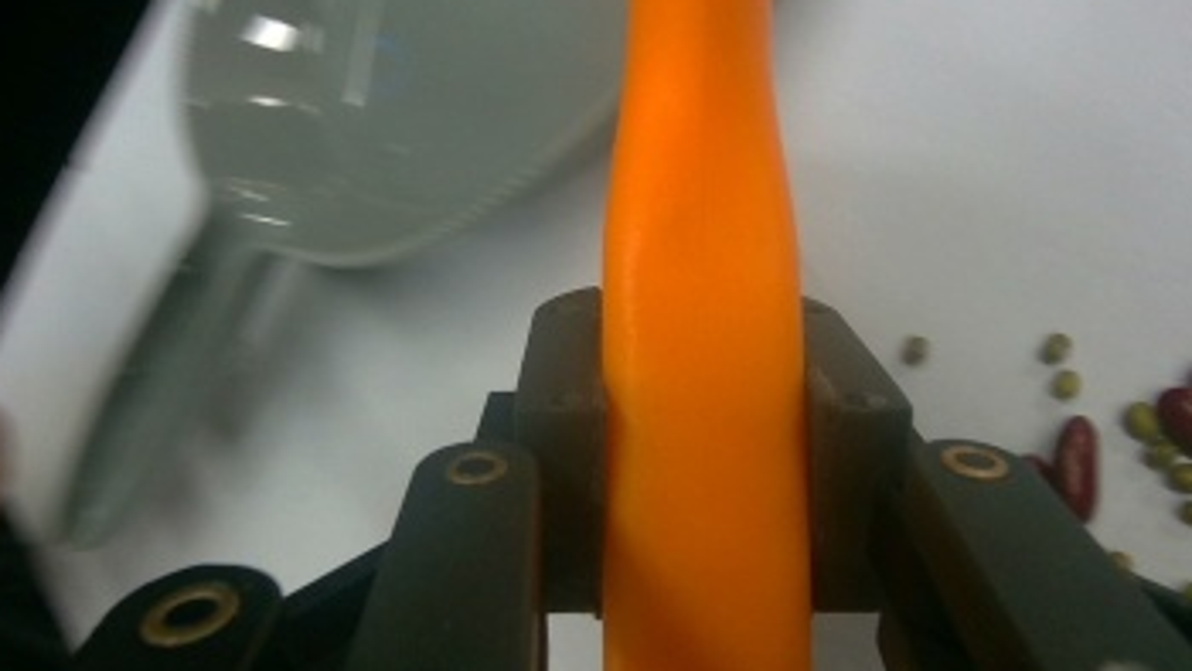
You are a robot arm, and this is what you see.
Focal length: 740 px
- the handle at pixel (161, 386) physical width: 2 cm
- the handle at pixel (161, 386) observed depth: 20 cm
